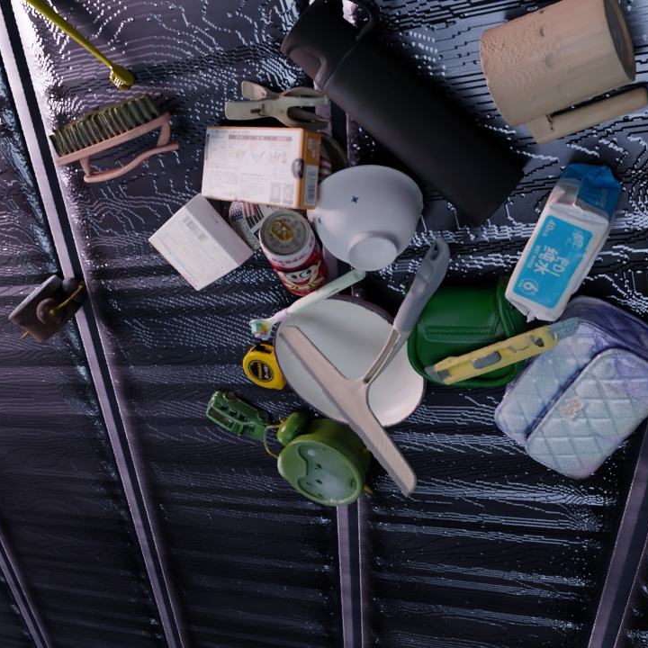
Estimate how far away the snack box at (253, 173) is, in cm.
82.6
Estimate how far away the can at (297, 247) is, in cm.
86.3
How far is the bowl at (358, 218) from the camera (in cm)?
81.8
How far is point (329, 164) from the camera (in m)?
0.818
